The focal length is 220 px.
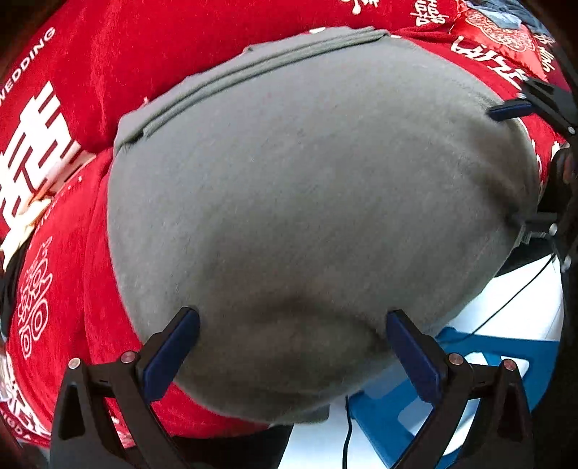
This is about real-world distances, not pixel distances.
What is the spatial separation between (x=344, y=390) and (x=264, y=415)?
4.4 cm

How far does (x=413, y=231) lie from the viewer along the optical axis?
110 mm

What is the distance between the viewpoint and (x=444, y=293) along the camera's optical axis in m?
0.10

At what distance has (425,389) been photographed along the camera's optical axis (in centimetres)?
6.1

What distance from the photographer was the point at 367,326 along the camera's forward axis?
10.3 centimetres

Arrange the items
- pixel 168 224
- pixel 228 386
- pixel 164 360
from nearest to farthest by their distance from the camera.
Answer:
pixel 164 360
pixel 228 386
pixel 168 224

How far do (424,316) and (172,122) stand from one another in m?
0.27

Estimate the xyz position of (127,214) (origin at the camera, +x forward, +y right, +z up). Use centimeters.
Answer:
(14.0, -12.7, 2.5)

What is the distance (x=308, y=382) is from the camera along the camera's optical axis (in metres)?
0.10

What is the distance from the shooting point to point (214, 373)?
0.324ft

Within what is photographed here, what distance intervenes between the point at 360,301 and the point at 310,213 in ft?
0.17

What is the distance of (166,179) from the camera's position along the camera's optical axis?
0.15 m

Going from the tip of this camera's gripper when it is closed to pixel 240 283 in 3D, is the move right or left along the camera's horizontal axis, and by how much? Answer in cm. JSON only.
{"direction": "left", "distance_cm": 2.5}

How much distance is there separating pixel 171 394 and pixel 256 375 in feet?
0.22

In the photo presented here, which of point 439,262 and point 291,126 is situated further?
point 291,126

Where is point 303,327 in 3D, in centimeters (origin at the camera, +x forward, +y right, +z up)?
(10.4, 0.6, -3.9)

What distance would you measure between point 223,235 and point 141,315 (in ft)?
0.24

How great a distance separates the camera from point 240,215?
12.4cm

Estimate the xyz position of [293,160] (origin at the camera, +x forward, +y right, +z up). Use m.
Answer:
(0.134, 0.002, 0.054)

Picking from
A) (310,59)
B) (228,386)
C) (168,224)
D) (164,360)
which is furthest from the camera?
(310,59)

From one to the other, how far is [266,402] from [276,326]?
43 mm

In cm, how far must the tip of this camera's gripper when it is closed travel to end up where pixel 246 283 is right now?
3.4

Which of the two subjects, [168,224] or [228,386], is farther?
[168,224]

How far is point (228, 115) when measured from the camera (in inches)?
6.43

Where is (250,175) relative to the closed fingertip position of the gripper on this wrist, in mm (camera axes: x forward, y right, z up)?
(3, -24, 79)

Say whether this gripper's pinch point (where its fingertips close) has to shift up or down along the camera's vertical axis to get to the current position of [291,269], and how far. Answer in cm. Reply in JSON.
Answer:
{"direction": "up", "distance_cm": 2.3}

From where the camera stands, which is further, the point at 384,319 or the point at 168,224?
the point at 168,224
